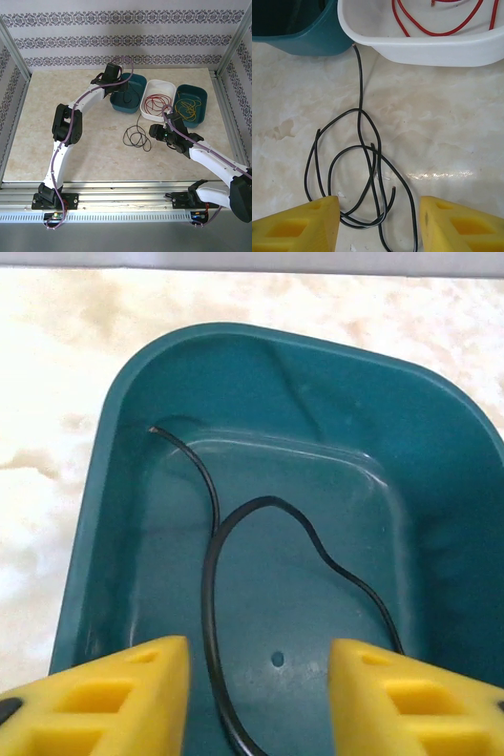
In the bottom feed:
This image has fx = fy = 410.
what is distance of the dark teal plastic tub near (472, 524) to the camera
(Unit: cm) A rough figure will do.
18 cm
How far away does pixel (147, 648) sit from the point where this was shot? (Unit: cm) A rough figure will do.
8 cm
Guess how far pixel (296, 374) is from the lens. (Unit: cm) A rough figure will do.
18 cm
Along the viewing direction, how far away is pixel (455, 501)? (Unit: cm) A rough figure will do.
19 cm
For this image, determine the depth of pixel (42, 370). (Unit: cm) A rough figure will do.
20 cm
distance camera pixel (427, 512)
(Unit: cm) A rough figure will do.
21 cm
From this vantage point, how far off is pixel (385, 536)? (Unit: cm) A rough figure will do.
22 cm
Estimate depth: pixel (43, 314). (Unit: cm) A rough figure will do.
21 cm
